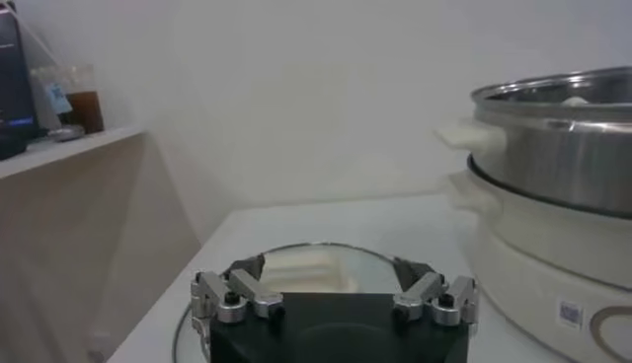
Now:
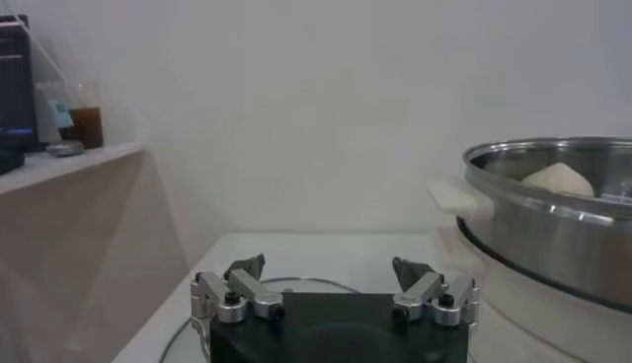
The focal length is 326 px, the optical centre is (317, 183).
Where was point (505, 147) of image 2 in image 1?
[515, 87]
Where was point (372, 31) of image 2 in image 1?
out of view
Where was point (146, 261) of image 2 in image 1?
[158, 245]
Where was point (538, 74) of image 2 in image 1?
[546, 16]
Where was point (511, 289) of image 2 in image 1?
[529, 221]
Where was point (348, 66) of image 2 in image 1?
[344, 26]
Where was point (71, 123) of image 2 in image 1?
[70, 108]
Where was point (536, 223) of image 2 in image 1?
[554, 143]
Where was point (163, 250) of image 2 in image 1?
[173, 232]
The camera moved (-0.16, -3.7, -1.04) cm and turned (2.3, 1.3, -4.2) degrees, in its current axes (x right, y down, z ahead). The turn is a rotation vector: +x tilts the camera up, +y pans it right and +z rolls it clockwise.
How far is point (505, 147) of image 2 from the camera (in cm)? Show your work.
In image 1: (515, 87)
Lens distortion: small
With the camera's turn undone = (515, 87) rotated by (-2.3, -1.3, 4.2) degrees = (509, 116)
Disparity in y = 116 - 147 = -31 px
Pixels from centre = 116 - 183 = -67 px
Depth = (focal length · move down - pixels from centre · move ahead) / disparity = (326 · (-3.7) - (-67) · (-1.04)) / (-31) = (-1206.2 - 69.68) / (-31) = -1275.88 / (-31) = 41.2 cm
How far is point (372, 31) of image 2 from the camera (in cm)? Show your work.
In image 1: out of view, so can't triangulate
Estimated depth ≈ 57.5 cm
